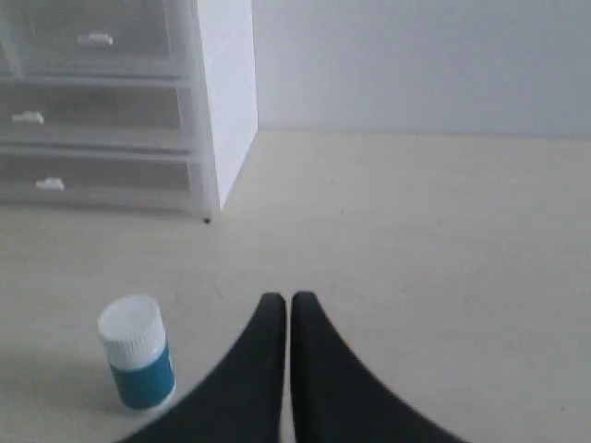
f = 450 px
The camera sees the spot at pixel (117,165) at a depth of 46.8 centimeters.
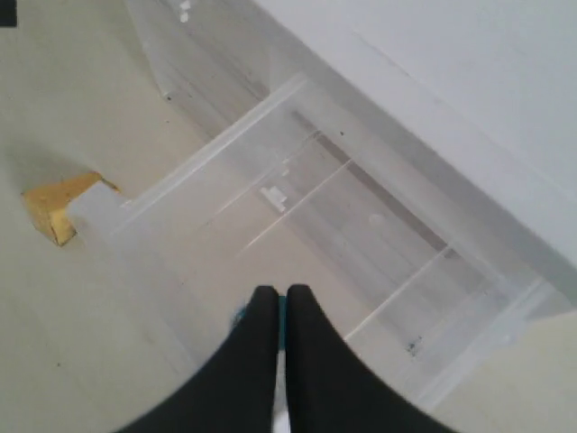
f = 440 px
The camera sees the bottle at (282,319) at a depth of 10.0 centimeters.
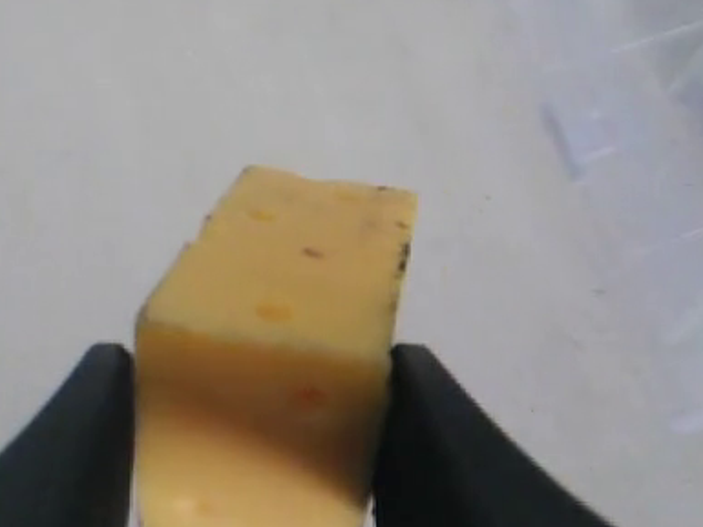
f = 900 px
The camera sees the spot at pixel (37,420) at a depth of 9.4 centimeters.
